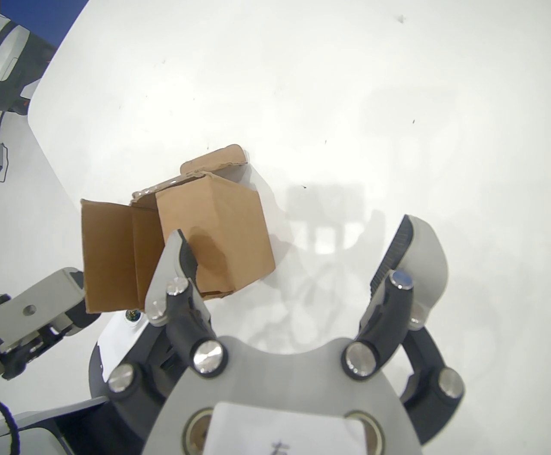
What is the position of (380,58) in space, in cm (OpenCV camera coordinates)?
(8.9, -14.7, 19.0)

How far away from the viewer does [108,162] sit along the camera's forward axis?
26.7cm

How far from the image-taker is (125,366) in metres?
0.06

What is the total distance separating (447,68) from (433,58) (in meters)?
0.01

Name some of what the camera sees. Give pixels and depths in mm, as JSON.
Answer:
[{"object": "carton", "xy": [215, 232], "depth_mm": 128}]

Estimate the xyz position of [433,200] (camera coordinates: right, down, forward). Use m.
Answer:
(0.124, -0.013, 0.172)

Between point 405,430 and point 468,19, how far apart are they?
29.9cm

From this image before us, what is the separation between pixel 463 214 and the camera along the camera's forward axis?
0.17 m

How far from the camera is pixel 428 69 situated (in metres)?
0.18

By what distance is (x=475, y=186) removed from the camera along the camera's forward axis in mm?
165

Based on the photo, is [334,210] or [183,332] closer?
[183,332]

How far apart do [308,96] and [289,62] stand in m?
0.05

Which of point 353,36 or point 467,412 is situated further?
point 353,36

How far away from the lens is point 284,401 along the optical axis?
4.8 centimetres

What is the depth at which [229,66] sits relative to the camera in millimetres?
228

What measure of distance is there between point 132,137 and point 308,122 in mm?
232

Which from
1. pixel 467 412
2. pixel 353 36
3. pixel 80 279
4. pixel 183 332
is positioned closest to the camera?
pixel 183 332

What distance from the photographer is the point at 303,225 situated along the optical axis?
0.642 feet
